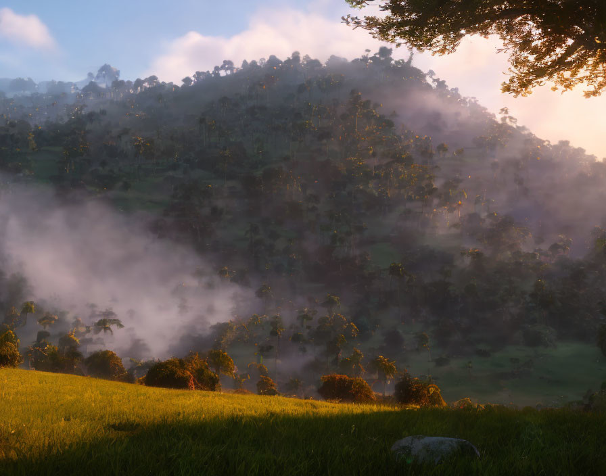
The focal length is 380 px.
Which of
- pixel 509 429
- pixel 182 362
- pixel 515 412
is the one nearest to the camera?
pixel 509 429

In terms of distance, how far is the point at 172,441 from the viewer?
5.11 meters

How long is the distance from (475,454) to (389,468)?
56.2 inches

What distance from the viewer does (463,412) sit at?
30.5 ft

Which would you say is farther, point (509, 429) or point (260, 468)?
point (509, 429)

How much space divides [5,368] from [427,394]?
34.1 metres

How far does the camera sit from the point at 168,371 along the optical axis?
31.2 metres

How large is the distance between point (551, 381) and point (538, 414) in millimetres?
84192

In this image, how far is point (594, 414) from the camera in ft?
29.0

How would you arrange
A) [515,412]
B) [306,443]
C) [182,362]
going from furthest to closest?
[182,362] → [515,412] → [306,443]

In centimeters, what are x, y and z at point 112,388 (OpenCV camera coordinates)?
(-783, 619, 1555)

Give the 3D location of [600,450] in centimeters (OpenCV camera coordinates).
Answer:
(423, 303, 538)

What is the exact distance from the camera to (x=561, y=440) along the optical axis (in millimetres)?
5914

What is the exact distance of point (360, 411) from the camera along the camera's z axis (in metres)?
9.61

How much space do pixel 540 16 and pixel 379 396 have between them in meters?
61.9

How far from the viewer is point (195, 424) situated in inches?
247

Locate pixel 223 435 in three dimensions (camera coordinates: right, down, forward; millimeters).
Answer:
(-1190, 2953, 5664)

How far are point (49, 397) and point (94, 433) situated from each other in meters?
6.37

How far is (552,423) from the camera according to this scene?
7605 millimetres

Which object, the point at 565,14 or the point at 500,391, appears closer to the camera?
the point at 565,14

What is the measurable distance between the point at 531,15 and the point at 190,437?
14599 mm

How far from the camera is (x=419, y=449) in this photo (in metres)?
4.75

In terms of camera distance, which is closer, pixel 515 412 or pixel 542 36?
pixel 515 412
